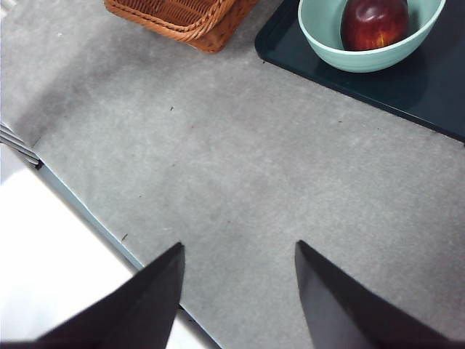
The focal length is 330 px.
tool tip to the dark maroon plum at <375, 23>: 25 cm
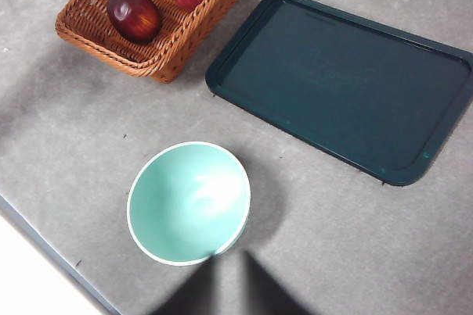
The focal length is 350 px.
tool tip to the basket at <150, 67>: 32 cm
